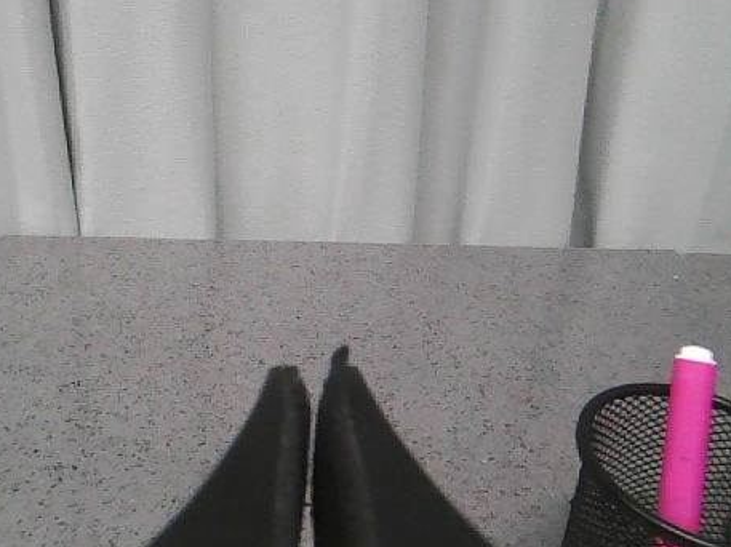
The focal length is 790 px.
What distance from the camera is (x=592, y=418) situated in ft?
1.053

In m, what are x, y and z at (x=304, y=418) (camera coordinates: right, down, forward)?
(-0.007, 0.017, 0.096)

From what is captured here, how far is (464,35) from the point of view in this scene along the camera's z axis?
586 mm

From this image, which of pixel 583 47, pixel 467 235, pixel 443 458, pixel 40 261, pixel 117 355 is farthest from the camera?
pixel 467 235

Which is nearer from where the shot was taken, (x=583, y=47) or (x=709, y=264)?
(x=583, y=47)

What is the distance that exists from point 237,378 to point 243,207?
20.5 centimetres

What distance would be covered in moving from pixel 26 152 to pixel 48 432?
234 millimetres

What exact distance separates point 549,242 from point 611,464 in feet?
1.153

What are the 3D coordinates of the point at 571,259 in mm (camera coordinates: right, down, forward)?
(165, -12, 649)

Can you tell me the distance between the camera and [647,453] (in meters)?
0.345

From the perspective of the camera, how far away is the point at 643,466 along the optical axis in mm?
346

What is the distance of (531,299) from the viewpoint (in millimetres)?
587

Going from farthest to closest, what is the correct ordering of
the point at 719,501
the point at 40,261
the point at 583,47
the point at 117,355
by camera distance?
the point at 583,47 → the point at 40,261 → the point at 117,355 → the point at 719,501

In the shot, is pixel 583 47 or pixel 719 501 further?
pixel 583 47

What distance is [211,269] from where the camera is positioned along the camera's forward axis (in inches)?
22.55

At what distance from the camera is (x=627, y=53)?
610 mm

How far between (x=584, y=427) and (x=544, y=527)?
0.105 metres

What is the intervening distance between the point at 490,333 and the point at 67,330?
10.79 inches

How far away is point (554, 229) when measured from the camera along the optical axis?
0.667 meters

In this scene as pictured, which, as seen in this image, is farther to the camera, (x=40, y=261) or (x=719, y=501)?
(x=40, y=261)

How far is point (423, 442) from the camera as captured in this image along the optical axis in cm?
44.1

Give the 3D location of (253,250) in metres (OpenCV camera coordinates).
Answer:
(-0.086, -0.018, 0.605)
